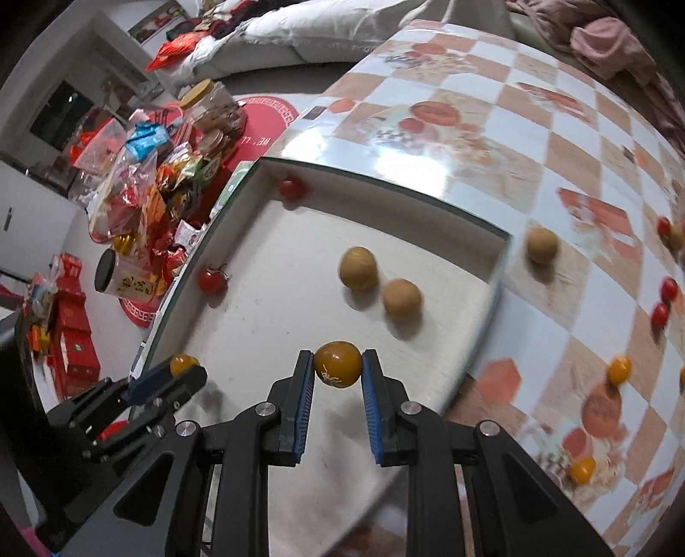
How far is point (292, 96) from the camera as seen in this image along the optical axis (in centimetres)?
112.4

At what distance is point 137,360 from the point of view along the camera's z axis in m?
0.25

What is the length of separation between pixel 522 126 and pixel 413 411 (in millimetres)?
276

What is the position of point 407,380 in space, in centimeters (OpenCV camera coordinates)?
(4.5, 5.6, 15.5)

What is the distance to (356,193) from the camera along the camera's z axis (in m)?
0.19

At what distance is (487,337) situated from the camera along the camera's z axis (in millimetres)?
150

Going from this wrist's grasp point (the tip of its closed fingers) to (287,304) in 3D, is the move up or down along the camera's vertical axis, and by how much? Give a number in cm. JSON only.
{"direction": "up", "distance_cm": 2.8}

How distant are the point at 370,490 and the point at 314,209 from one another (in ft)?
0.72

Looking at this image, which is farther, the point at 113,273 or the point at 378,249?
the point at 113,273

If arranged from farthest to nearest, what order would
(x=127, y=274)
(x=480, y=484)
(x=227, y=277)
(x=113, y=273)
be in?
(x=127, y=274)
(x=113, y=273)
(x=227, y=277)
(x=480, y=484)

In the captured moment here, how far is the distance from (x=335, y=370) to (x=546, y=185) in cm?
22.0

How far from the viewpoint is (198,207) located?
1.538ft

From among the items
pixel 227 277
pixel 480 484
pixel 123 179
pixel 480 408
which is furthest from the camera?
pixel 123 179

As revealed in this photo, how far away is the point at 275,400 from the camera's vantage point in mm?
84

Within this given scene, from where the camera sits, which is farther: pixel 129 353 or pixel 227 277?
pixel 129 353

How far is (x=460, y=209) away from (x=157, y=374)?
0.770 feet

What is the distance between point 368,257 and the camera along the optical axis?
163mm

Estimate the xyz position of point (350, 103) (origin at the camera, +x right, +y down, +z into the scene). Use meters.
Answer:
(0.016, -0.212, 0.240)

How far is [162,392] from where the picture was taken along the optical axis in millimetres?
133

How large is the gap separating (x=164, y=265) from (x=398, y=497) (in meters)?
0.58

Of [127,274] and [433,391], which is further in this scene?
[127,274]

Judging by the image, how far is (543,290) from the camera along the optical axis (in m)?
0.14

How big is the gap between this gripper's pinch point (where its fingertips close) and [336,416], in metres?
0.06

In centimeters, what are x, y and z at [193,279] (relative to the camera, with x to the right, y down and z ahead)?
(-12.3, -1.1, 20.4)

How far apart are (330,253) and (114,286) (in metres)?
0.51

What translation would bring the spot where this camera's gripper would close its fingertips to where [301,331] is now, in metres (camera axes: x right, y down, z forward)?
(-0.025, -0.009, 0.055)

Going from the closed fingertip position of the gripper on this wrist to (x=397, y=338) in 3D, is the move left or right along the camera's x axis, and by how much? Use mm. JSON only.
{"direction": "right", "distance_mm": 39}
